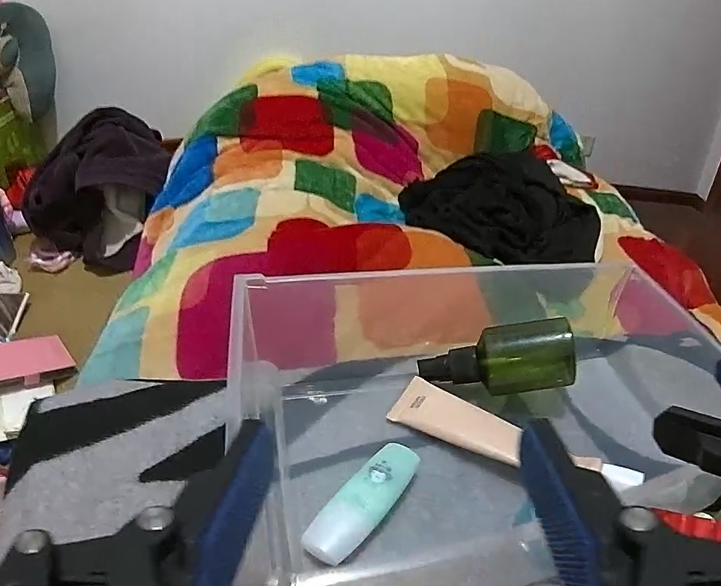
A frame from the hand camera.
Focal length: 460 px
pixel <154, 231>-pixel <136, 418> closer to camera: Pixel <136, 418>
range to pixel <136, 468>: 20.5 cm
depth reading for pixel <84, 498>: 18.9 cm
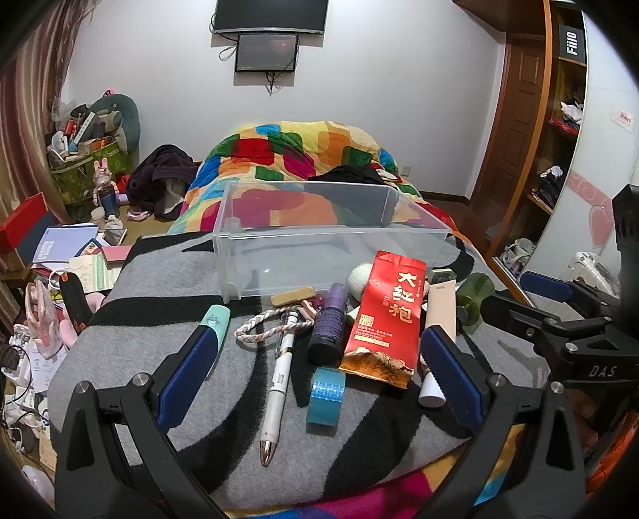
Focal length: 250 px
pixel <334, 365>-pixel <193, 250> closer to camera: Pixel <334, 365>
range to pixel <302, 219>: 37.3 cm
depth reading for pixel <280, 373>: 16.0 cm
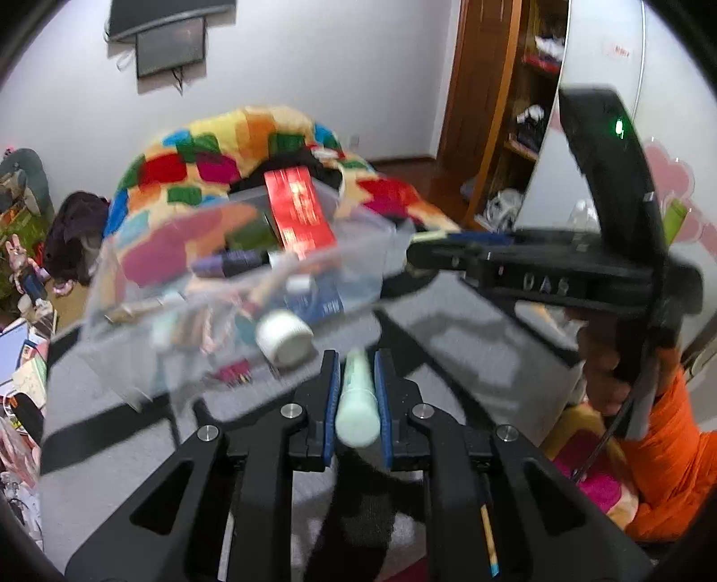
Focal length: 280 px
pixel <486, 82>-pixel <218, 139> closer to camera: Pixel <218, 139>
range to pixel <410, 159>: 233.2 cm
depth reading for pixel <386, 100>: 177.6 cm
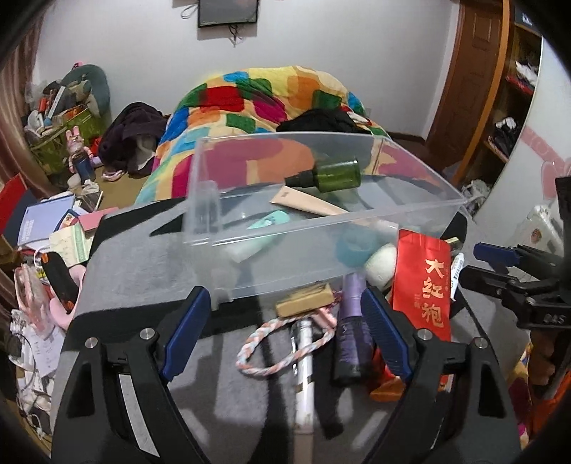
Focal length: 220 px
pixel <340, 204>-pixel <465, 272> closer to camera: Pixel <465, 272>
range to pixel <350, 214>: 13.4 cm
depth reading for pixel <245, 206>: 24.9 cm
